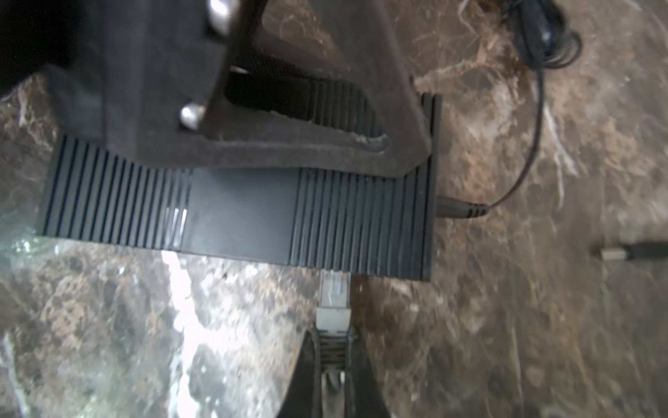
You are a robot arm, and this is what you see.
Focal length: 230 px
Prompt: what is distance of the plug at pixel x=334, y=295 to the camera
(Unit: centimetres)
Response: It's roughly 9.2 cm from the lens.

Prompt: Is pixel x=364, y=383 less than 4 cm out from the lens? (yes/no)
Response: no

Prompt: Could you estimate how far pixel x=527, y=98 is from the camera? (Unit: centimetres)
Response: Estimated at 11.7 cm.

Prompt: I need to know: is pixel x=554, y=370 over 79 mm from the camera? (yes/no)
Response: yes

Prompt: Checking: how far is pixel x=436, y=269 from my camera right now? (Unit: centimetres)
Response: Roughly 11.1 cm from the viewpoint.

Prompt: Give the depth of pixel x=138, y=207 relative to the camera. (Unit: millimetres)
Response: Its depth is about 84 mm.

